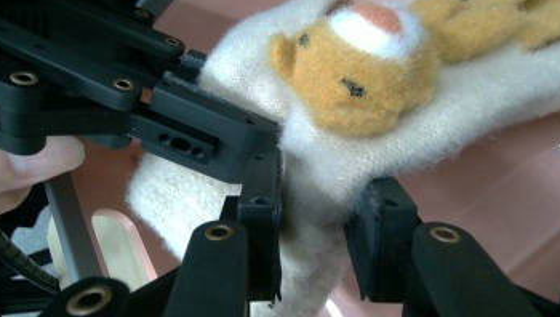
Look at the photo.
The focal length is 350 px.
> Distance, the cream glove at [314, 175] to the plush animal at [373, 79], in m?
Around 0.028 metres
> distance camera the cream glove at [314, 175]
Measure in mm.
Around 90 millimetres
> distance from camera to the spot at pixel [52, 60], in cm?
Around 8.8 centimetres
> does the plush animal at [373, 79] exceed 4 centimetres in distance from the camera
Yes
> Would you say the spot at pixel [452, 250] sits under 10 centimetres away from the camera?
Yes
